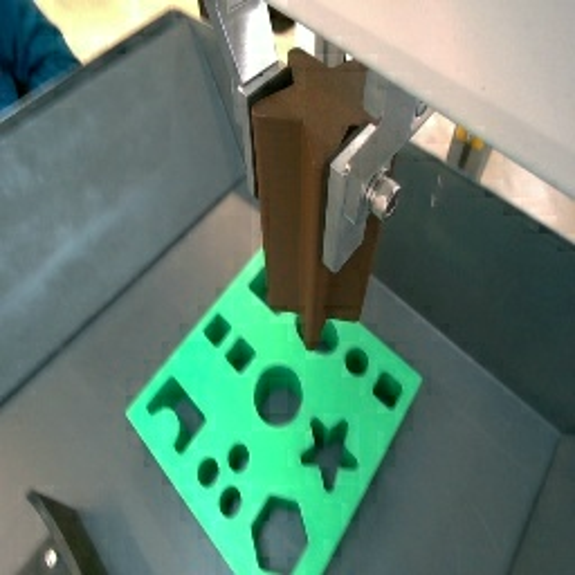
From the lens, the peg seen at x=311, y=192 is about 121 millimetres away.
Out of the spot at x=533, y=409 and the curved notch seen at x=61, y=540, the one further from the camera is the spot at x=533, y=409.
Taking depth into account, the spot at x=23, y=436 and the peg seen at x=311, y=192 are 471 millimetres apart.
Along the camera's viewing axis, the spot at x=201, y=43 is 543 millimetres out.
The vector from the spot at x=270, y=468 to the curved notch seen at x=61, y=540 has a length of 197 millimetres.
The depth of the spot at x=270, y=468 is 344 millimetres.
